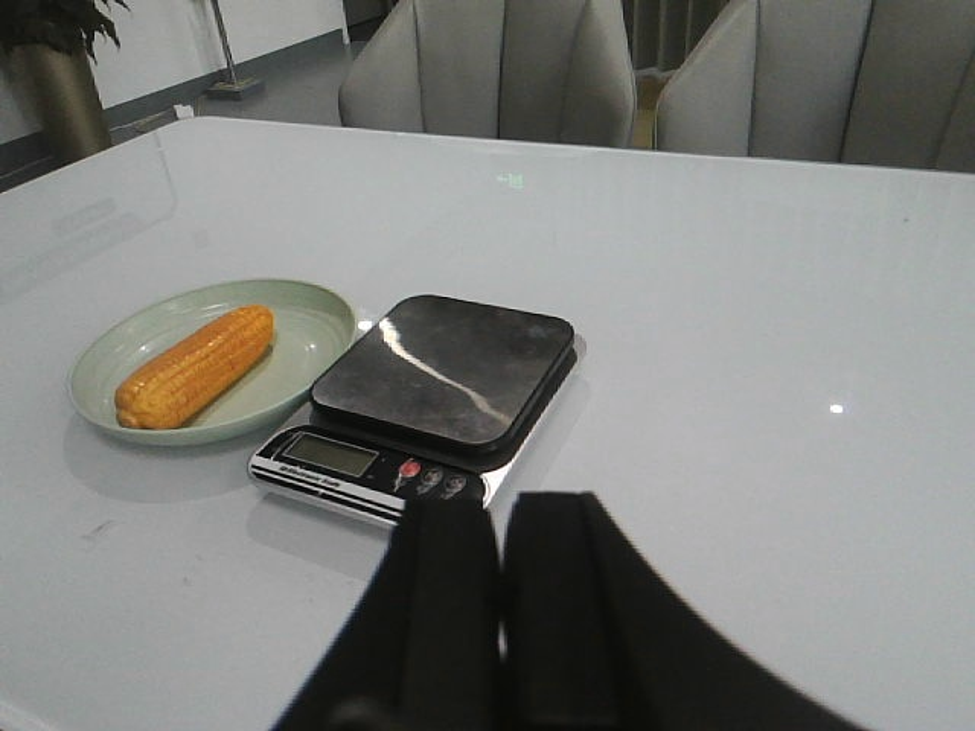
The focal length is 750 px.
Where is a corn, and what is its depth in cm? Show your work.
Pixel: (185, 379)
Edge pixels: (121, 422), (273, 321)
Apparent size = √((273 - 121)² + (422 - 321)²) = 182 px
Real size ≈ 12.6 cm
Distance = focal length · real size / apparent size = 750 · 12.6 / 182 = 51.9 cm
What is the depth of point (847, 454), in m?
0.442
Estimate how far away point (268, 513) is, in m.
0.433
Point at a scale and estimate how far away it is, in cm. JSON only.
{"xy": [428, 410], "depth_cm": 44.0}
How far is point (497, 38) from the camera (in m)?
1.231
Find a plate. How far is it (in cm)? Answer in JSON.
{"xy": [313, 319], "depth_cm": 59.3}
